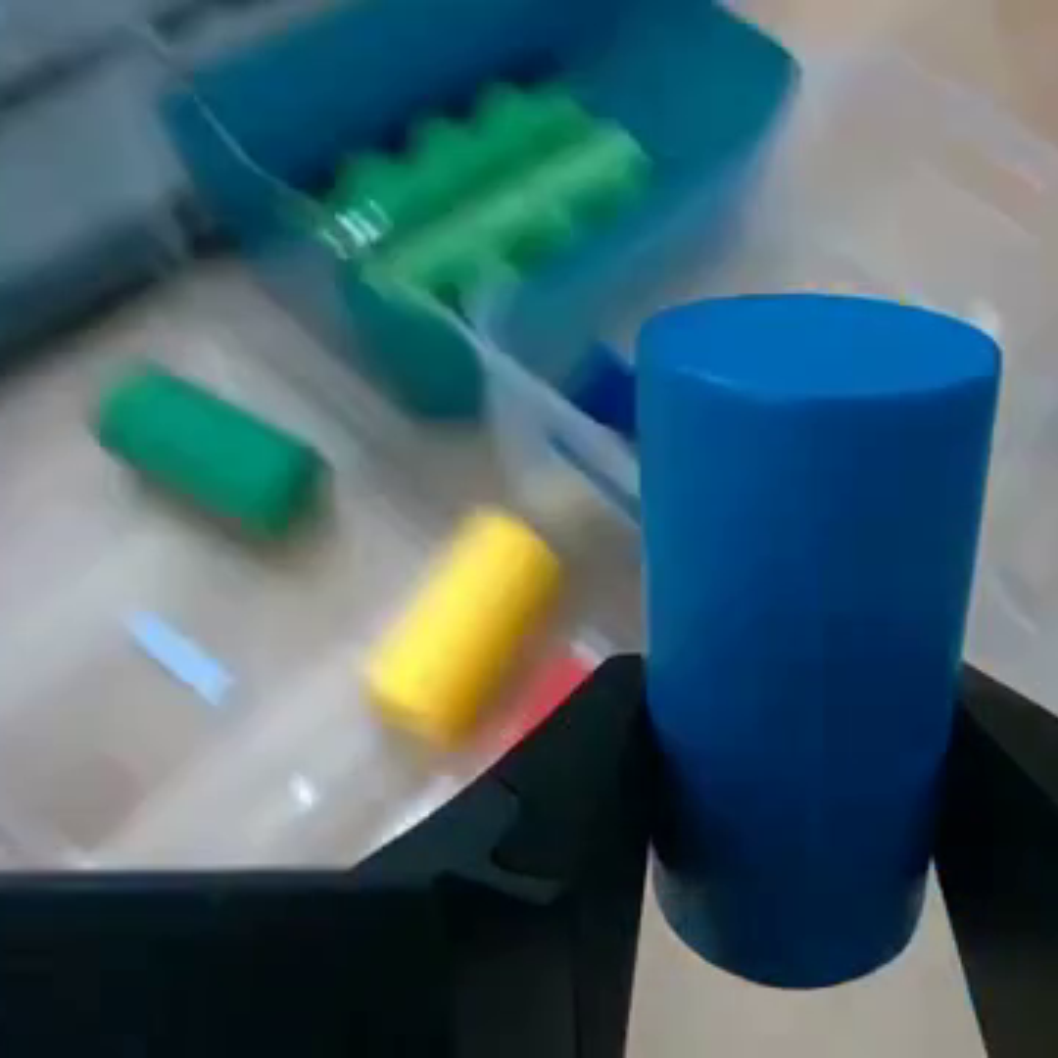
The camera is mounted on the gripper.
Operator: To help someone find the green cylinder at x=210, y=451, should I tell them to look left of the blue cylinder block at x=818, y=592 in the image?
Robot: yes
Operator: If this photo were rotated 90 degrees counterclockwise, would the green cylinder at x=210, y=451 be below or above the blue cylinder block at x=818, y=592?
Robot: below
